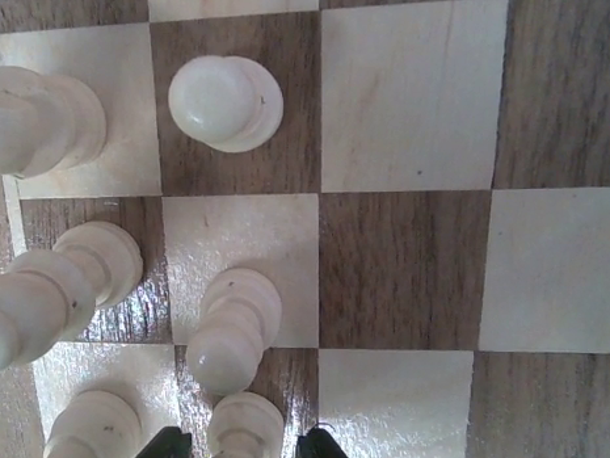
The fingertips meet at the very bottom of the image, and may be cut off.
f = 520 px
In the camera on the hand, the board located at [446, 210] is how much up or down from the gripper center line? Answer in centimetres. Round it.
up by 4
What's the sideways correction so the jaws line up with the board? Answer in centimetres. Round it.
right by 3
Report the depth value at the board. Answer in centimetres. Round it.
9
